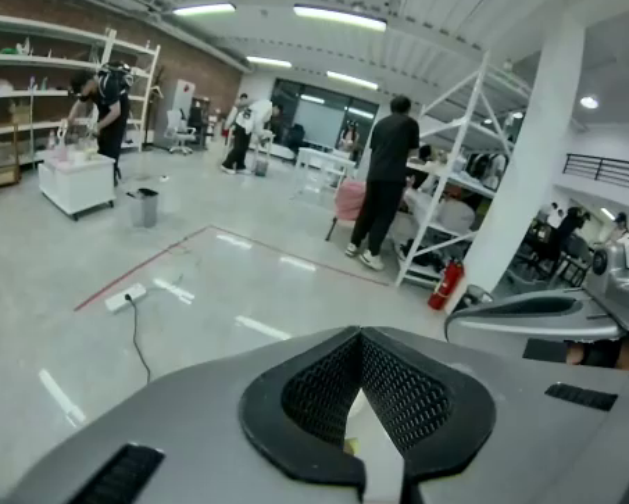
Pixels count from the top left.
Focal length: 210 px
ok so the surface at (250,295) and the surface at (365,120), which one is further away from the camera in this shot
surface at (365,120)
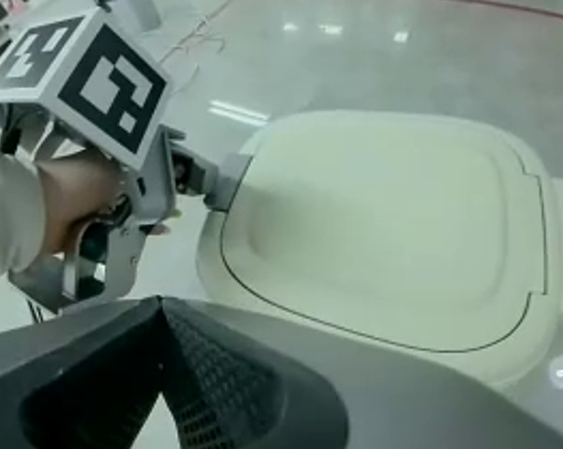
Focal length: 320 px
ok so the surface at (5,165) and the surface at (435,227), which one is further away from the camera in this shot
surface at (435,227)
